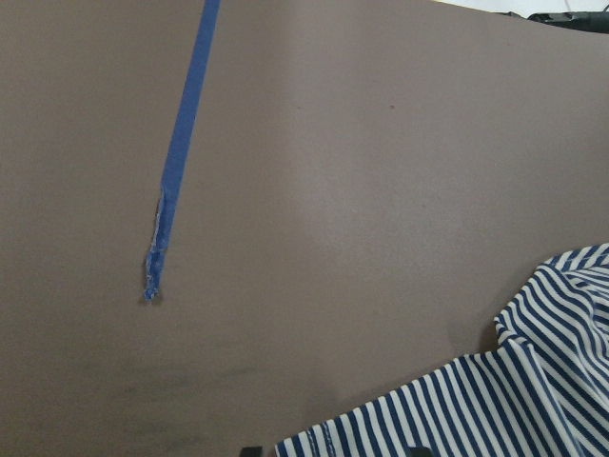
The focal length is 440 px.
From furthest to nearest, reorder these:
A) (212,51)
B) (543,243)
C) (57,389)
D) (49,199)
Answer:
(212,51)
(543,243)
(49,199)
(57,389)

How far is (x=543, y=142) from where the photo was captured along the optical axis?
0.286 meters

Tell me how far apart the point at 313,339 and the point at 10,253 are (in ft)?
0.457

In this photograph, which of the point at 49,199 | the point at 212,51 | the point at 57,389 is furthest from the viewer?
the point at 212,51

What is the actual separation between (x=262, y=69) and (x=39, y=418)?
0.214 metres

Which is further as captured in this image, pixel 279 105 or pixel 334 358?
pixel 279 105

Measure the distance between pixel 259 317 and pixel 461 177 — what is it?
0.145 metres

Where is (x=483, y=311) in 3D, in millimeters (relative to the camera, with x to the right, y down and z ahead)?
(90, 41, 222)

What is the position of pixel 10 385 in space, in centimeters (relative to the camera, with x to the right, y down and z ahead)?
(-11.4, 6.0, 17.1)

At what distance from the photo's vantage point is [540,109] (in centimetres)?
30.0

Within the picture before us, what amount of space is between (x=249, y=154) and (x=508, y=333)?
6.21 inches

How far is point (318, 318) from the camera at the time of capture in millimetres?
205

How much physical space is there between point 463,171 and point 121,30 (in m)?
0.222

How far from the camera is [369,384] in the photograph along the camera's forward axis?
0.196m

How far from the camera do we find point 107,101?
241mm

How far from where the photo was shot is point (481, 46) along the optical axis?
0.321 m

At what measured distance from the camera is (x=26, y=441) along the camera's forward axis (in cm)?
16.3

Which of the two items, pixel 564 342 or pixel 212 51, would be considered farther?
pixel 212 51

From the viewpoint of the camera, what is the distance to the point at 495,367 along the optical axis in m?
0.200

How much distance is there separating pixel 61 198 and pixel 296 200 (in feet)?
0.373

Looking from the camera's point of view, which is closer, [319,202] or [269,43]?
[319,202]

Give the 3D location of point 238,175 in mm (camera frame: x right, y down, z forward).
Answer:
(-35, -29, 234)

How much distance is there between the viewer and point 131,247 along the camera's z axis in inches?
8.09
